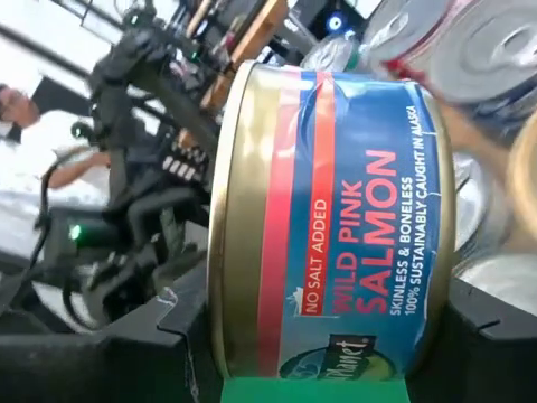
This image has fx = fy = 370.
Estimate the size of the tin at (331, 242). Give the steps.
Real size ≈ 7.0 cm
Edges: (326, 377), (338, 74)
Apparent size = √((338 − 326)² + (377 − 74)²) = 303 px
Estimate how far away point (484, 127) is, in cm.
22.2
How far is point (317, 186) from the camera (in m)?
0.069
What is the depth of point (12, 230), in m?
2.714
